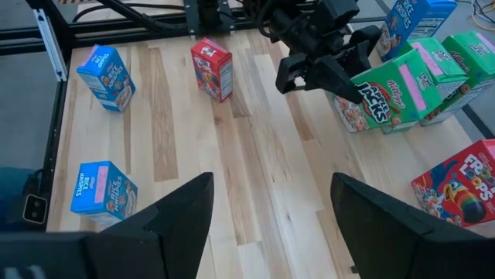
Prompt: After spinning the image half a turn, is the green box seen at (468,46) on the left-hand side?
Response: Yes.

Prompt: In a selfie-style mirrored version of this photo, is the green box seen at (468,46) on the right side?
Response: No.

